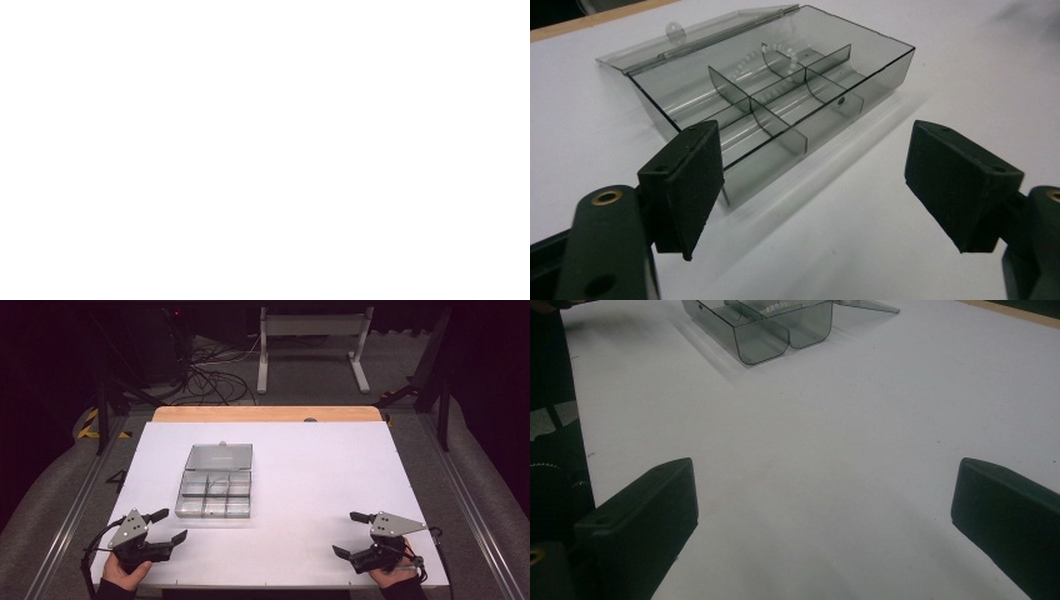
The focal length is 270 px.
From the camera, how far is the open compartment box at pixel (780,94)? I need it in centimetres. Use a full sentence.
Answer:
The range from the camera to the open compartment box at pixel (780,94) is 23.0cm.
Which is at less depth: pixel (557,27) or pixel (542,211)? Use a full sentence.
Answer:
For pixel (557,27) versus pixel (542,211), closer to the camera is pixel (542,211).
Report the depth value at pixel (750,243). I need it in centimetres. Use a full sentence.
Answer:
The estimated depth of pixel (750,243) from the camera is 15.5cm.
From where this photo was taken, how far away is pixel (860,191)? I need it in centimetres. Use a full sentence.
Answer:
The camera's distance to pixel (860,191) comes out to 17.8cm.
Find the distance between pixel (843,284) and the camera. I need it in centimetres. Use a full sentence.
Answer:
Measured from the camera, pixel (843,284) is 14.0cm away.
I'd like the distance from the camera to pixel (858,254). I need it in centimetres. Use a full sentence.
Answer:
The range from the camera to pixel (858,254) is 15.0cm.
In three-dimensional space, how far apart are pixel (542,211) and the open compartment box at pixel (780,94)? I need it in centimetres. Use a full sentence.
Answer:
The estimated distance from the open compartment box at pixel (780,94) to pixel (542,211) is 18.0cm.
